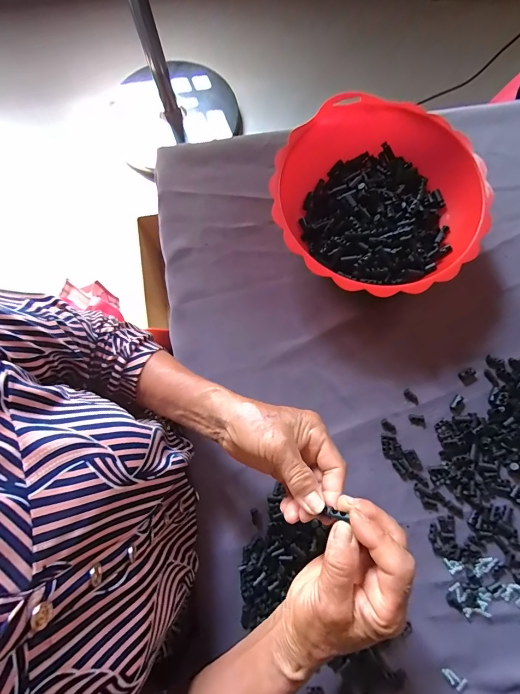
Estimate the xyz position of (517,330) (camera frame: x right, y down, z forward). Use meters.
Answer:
(0.324, -0.021, 0.420)

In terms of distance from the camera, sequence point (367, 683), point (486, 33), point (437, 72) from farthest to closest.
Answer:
point (437, 72), point (486, 33), point (367, 683)

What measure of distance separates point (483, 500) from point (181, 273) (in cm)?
45.3

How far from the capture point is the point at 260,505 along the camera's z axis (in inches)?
15.11

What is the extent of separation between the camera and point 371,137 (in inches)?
16.70

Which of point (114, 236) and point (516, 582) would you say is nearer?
point (516, 582)

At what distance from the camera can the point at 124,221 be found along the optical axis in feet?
5.644

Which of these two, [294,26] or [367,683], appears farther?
[294,26]

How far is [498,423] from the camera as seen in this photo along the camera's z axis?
1.281ft

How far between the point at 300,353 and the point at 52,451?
0.928 ft

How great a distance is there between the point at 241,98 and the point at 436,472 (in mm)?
1852

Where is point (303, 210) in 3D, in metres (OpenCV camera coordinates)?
(0.057, -0.178, 0.437)

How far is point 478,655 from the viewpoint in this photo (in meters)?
0.354

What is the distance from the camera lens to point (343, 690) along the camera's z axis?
0.350 metres

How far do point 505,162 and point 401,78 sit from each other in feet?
4.641

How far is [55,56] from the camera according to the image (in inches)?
59.94

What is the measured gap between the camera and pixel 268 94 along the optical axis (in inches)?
63.04

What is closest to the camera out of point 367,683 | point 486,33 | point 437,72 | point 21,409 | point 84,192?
point 21,409

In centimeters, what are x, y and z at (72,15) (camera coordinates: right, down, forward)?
(-79.8, -141.3, 142.2)

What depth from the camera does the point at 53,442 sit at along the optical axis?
0.207 meters

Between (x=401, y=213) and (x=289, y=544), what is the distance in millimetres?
395

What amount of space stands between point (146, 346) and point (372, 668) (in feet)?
1.361

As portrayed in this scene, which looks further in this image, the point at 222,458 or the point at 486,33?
the point at 486,33
